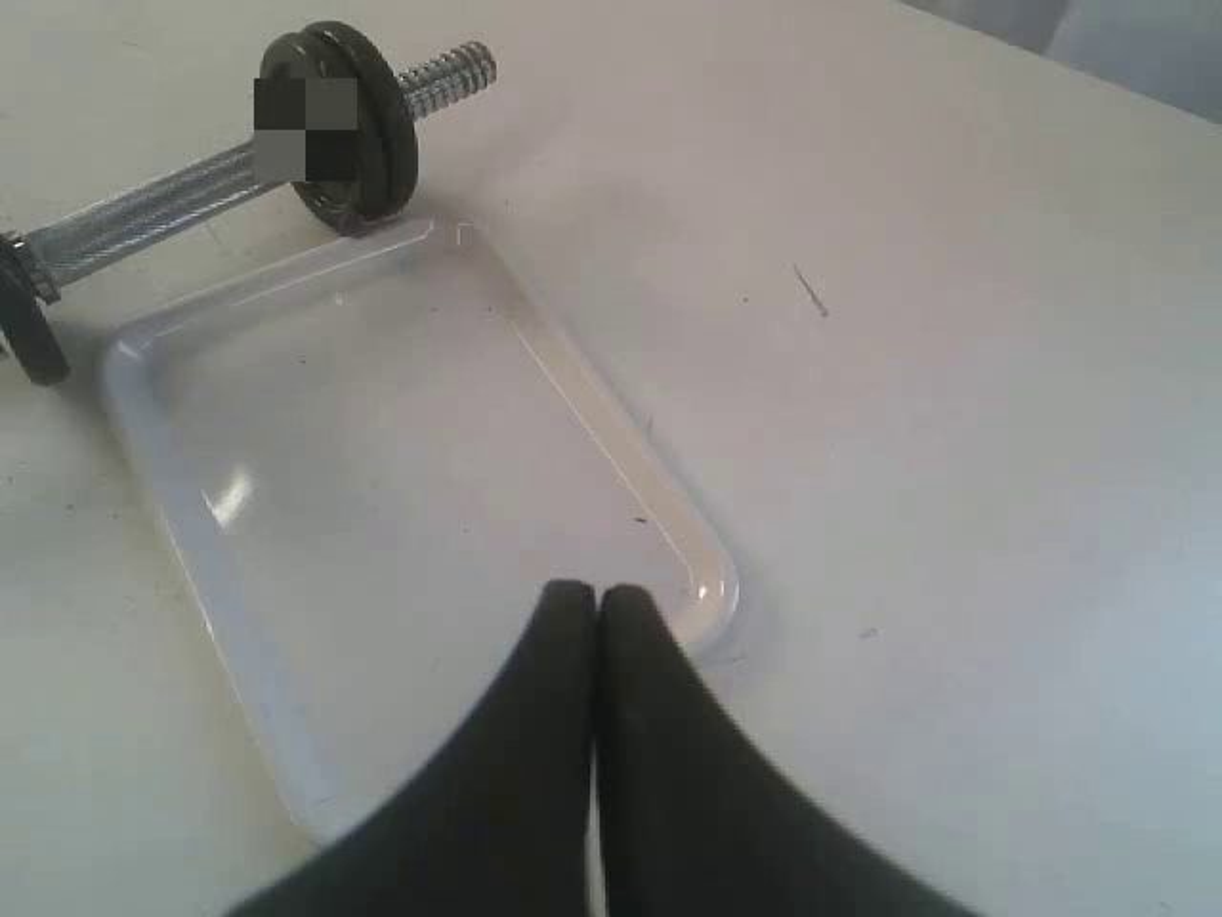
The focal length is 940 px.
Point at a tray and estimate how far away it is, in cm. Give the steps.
Position in the image: (342, 438)
Endpoints: (198, 599), (608, 390)
Size in the image = √((608 − 198)² + (599 − 390)²) = 460 px
Physical size ≈ 20.3 cm
Distance from the camera = focal length × physical size ÷ size in the image = 940 × 20.3 ÷ 460 = 41.5 cm
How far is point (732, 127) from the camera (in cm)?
57.7
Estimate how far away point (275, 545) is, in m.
0.41
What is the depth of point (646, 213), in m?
0.53
